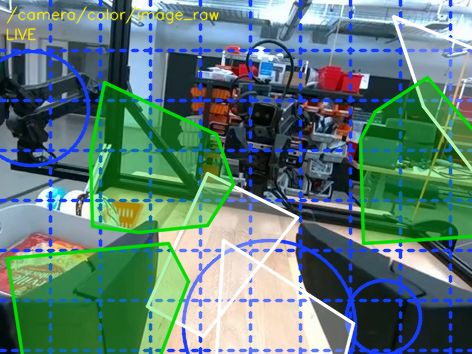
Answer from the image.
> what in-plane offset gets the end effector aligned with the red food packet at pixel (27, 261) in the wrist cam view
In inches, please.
left 8.1 inches; down 6.4 inches
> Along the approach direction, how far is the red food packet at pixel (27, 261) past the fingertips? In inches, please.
8.3 inches
